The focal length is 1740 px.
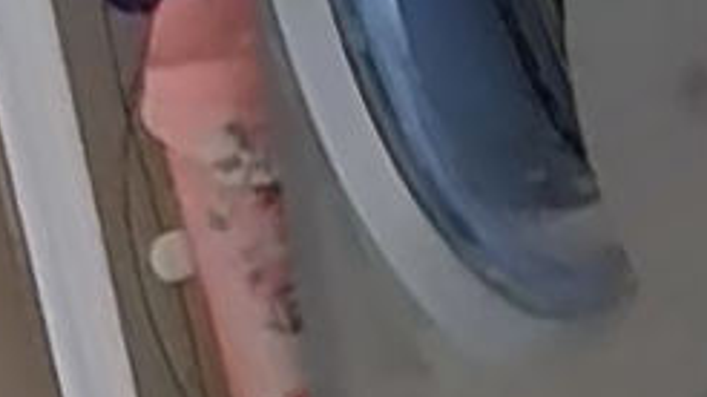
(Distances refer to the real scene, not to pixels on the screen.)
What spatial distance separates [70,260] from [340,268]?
222 millimetres

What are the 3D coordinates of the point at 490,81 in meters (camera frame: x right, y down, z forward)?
(0.065, -0.056, 0.832)

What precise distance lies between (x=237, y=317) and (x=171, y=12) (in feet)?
0.69

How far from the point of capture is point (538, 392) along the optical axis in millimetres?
714

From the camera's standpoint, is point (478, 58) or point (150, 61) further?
point (150, 61)

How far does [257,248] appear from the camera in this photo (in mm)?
1177

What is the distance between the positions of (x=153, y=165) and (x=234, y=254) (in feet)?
0.26

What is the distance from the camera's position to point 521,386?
2.409 feet

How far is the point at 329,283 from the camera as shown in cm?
115.3

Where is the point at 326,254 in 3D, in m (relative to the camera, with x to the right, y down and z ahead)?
(-0.018, 0.037, 1.146)

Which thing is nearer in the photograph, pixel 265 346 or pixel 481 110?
pixel 481 110

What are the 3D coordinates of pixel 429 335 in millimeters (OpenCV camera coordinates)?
(49, 89, 1132)

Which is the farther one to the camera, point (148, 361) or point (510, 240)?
point (148, 361)

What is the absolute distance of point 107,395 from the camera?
1250mm

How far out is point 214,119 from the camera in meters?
1.15

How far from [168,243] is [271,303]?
0.265 feet

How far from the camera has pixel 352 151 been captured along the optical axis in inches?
34.64

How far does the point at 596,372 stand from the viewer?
0.68 metres

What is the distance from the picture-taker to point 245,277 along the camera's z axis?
1.19 metres

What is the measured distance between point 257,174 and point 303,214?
1.90 inches

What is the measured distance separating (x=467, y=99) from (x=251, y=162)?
1.120ft
